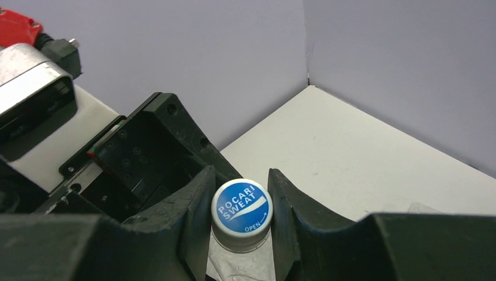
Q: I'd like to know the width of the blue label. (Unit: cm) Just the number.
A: 2.4
